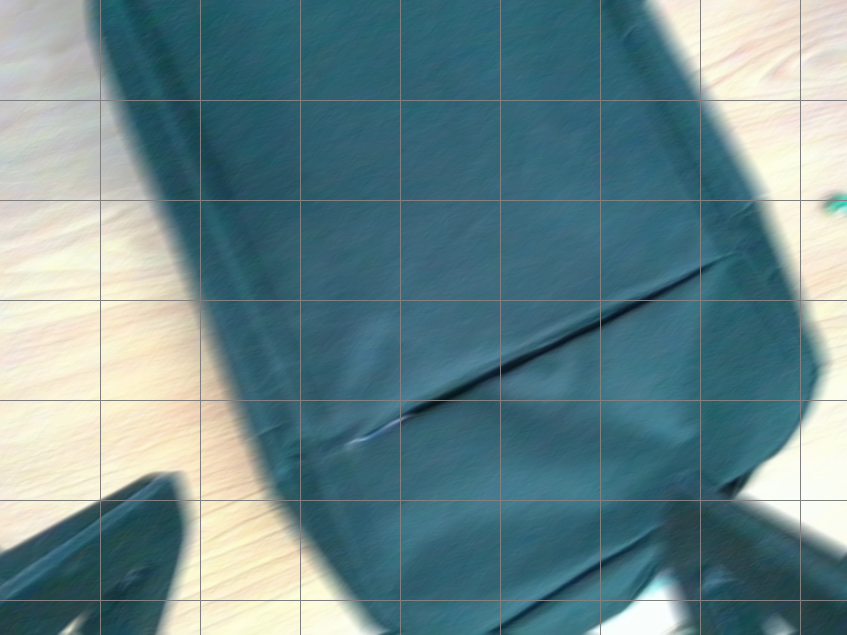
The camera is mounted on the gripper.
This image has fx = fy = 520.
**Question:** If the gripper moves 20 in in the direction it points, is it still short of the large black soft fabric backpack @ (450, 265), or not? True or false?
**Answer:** false

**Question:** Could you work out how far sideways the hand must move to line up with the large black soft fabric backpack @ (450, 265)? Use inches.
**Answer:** right 0.6

